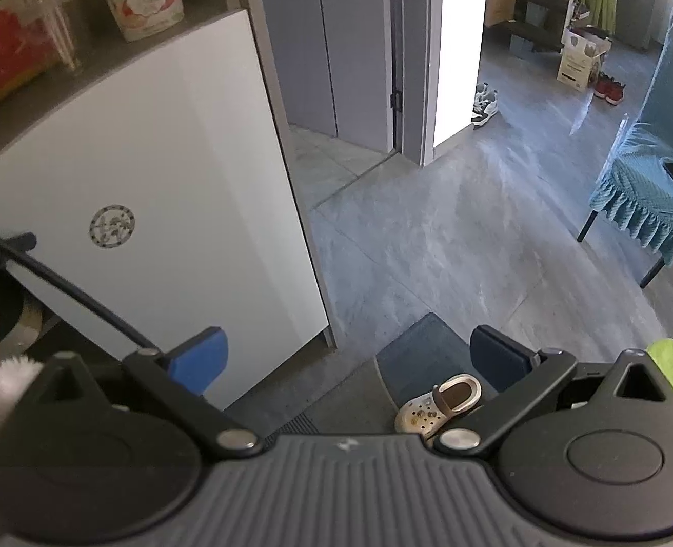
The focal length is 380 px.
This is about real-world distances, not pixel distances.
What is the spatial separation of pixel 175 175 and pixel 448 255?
102.7 cm

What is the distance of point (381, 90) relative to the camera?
1.312m

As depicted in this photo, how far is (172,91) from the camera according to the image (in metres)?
0.334

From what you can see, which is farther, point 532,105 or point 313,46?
point 532,105

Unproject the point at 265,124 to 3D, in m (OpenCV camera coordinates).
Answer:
(-0.089, -0.183, 0.443)

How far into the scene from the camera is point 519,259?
1220 millimetres

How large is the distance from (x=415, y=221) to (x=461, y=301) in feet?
1.161

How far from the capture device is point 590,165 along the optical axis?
1.439m

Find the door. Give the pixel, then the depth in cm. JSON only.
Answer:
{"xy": [147, 208], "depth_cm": 39.9}

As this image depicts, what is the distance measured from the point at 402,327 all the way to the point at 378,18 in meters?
1.007

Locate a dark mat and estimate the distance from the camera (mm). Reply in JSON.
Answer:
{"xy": [420, 347], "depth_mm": 1091}

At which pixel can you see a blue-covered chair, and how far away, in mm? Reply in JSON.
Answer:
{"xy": [666, 147], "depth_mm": 913}

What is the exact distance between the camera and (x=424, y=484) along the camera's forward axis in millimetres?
49

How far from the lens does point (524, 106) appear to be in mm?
1712

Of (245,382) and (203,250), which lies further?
(245,382)

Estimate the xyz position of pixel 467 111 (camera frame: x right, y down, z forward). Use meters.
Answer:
(0.563, -0.696, 1.476)

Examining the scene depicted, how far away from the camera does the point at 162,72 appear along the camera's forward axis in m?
0.314

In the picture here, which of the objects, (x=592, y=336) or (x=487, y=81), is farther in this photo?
(x=487, y=81)

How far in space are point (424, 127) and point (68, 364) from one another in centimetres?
145.9

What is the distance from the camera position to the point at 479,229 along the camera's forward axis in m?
1.309
